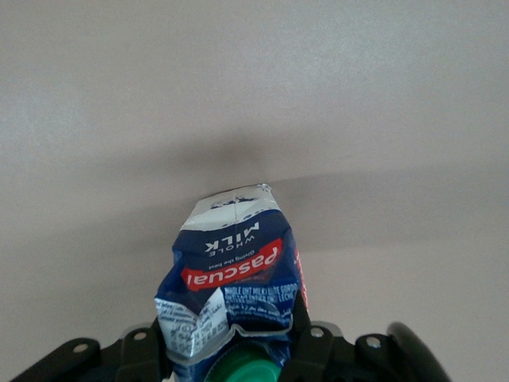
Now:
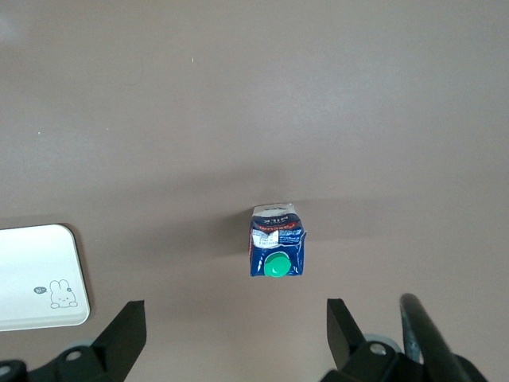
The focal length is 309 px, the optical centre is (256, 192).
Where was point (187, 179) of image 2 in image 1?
[74, 147]
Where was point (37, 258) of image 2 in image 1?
out of view
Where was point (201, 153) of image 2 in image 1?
[93, 95]
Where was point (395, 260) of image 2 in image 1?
[463, 284]
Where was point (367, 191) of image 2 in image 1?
[418, 159]
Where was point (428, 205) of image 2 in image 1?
out of view
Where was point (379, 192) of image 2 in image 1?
[441, 162]
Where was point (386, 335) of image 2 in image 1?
out of view
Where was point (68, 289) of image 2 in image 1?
out of view
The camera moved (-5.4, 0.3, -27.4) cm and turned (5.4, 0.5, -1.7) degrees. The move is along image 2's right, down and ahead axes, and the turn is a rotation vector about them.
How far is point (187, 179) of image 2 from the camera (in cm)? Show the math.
Match in image 1: (74, 147)
Lens distortion: small
Corrected for the turn = (74, 147) rotated by (-5.4, -0.5, 1.7) degrees = (73, 171)
Disparity in x = 73 - 187 = -114 px
Pixels from centre = 73 - 256 = -183 px
Depth = (focal length × move right - pixels from centre × move ahead) / disparity = (309 × (-5.4) - (-183) × (-27.4)) / (-114) = (-1668.6 - 5014.2) / (-114) = -6682.8 / (-114) = 58.6 cm
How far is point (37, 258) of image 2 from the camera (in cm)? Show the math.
Match in image 1: out of view, so can't triangulate
Depth by eye ≈ 62.2 cm
